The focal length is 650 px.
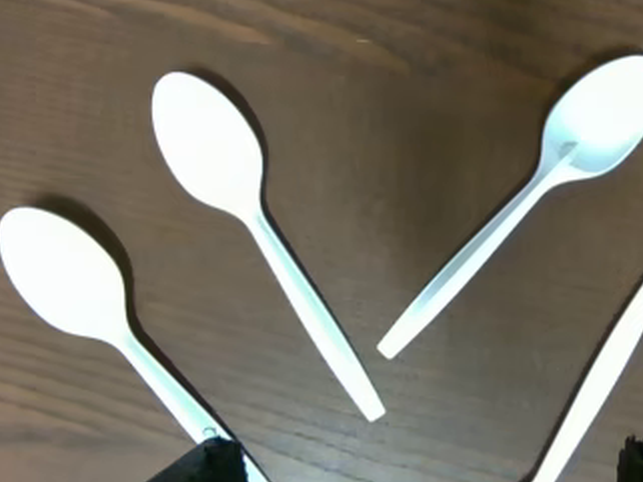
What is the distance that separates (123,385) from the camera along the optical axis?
0.956 ft

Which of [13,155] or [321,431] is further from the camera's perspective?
[13,155]

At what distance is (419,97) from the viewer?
286 millimetres

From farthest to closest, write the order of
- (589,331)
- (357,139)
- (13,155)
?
(13,155) → (357,139) → (589,331)

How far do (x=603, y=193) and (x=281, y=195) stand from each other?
0.141m

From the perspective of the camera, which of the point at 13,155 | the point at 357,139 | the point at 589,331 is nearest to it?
the point at 589,331

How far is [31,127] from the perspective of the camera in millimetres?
311

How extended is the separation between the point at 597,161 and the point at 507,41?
6.8 centimetres

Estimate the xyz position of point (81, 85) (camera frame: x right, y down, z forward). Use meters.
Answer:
(-0.105, -0.070, 0.310)

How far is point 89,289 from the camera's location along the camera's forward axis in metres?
0.289

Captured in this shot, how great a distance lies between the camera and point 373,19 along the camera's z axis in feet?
0.963

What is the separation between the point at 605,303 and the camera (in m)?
0.264

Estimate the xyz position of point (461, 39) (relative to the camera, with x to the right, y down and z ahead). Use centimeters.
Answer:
(6.3, -9.1, 28.6)

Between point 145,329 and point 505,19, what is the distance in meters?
0.209

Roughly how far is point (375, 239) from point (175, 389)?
0.105 metres

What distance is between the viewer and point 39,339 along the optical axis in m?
0.299

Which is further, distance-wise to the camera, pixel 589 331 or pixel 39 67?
pixel 39 67

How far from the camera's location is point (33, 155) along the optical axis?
31.0 cm

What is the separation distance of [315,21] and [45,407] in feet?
0.669

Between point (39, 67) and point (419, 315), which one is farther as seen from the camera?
point (39, 67)

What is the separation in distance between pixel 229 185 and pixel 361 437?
0.120m

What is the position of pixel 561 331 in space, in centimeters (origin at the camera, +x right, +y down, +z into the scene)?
(10.3, 3.9, 26.6)

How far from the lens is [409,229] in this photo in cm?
28.0
